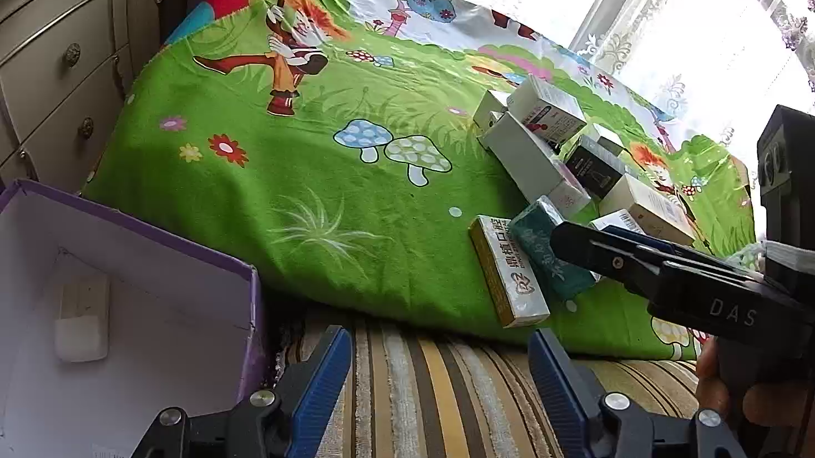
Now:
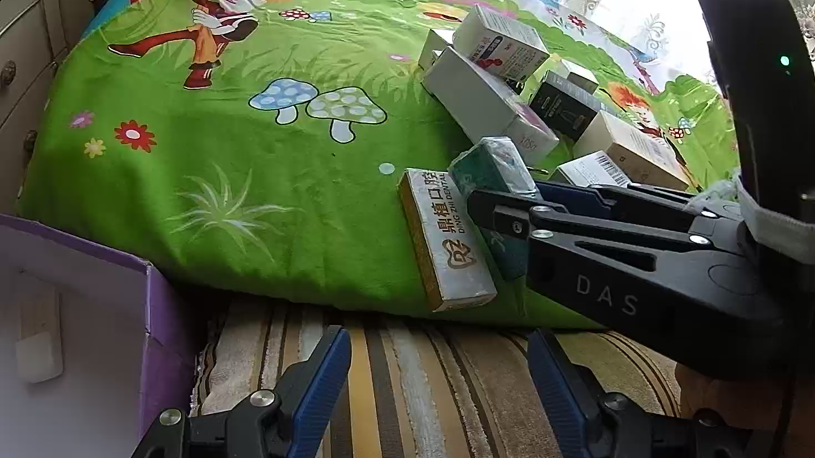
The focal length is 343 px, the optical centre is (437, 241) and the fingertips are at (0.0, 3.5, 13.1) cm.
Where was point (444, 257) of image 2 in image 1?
[513, 285]
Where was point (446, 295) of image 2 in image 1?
[517, 314]
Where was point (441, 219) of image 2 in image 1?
[508, 256]
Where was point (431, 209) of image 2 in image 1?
[500, 248]
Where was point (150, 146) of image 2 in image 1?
[243, 162]
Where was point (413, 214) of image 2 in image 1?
[485, 251]
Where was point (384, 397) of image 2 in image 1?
[460, 393]
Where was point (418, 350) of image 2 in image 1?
[481, 361]
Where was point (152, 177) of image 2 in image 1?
[250, 190]
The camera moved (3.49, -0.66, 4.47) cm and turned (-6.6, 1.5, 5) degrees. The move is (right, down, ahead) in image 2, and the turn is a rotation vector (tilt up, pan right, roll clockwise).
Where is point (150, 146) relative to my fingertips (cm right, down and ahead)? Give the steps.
Match in image 1: (243, 162)
Lens distortion: too large to triangulate
Depth by eye ≈ 15.5 cm
Right of the camera ≈ -18.3 cm
Down from the camera ≈ -6.0 cm
Offset = (right, down, depth) - fingertips = (-18.3, -6.0, 15.5) - (0.0, 3.5, 13.1) = (-18.3, -9.5, 2.4) cm
Would the fingertips close on that exact spot? no
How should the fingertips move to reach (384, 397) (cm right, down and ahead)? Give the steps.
Match in image 1: (460, 393)
Lens distortion: too large to triangulate
Depth by eye ≈ 12.7 cm
Right of the camera ≈ -2.2 cm
Down from the camera ≈ 6.3 cm
Offset = (right, down, depth) - fingertips = (-2.2, 6.3, 12.7) - (0.0, 3.5, 13.1) = (-2.2, 2.8, -0.4) cm
Would the fingertips close on that exact spot? no
